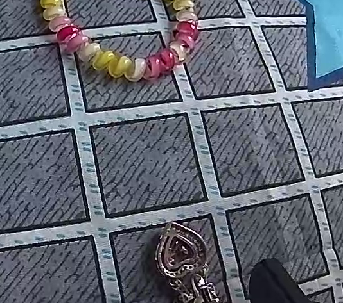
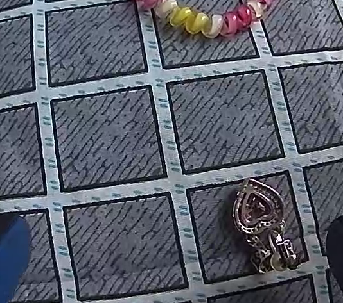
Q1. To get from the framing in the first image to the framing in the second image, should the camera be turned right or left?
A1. left

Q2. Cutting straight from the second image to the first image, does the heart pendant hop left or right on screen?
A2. left

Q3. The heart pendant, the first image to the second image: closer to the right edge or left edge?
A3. right edge

